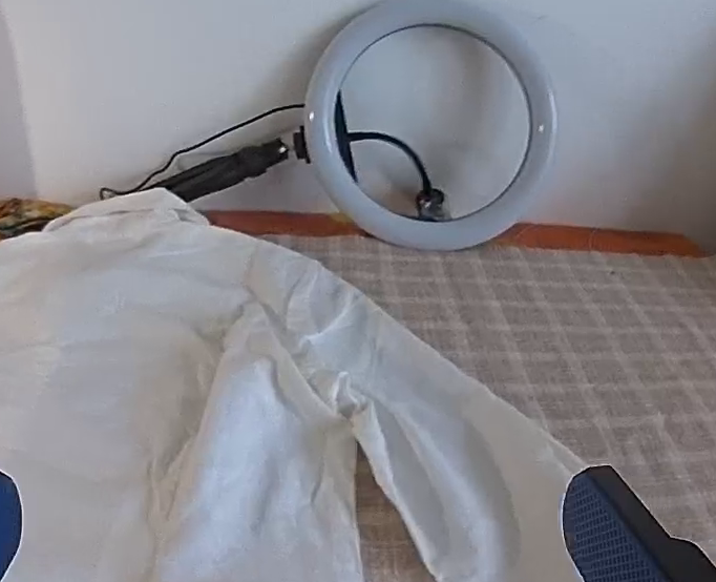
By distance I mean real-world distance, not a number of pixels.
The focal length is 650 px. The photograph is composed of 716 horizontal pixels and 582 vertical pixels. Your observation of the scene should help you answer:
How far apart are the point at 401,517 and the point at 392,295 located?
0.238 meters

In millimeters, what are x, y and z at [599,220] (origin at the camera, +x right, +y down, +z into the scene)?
(290, -83, 742)

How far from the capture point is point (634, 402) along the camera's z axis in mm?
463

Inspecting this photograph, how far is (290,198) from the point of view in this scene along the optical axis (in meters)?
0.680

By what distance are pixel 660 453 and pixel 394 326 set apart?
0.754 ft

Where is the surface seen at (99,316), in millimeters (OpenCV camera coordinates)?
(-200, 20, 482)

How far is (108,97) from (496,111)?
402 millimetres

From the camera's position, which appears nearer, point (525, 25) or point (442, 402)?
point (442, 402)

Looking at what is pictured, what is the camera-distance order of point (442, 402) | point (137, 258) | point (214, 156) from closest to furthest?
point (442, 402)
point (137, 258)
point (214, 156)

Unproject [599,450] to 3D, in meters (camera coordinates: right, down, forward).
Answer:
(0.167, 0.108, 0.419)

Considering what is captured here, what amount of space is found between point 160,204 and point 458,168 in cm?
30.9

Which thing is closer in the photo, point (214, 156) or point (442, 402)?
point (442, 402)

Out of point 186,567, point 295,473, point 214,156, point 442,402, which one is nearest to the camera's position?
point 186,567

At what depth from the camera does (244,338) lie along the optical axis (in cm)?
46.6

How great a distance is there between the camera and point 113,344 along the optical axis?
0.458 m

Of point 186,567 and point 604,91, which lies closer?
point 186,567

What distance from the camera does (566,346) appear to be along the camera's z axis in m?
0.520

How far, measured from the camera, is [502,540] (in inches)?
13.82

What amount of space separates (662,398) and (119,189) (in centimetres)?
57.5

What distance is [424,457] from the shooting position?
403 mm

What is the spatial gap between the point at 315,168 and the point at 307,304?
6.46 inches

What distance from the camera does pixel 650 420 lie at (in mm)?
446

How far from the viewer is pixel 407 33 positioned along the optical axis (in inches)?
23.96
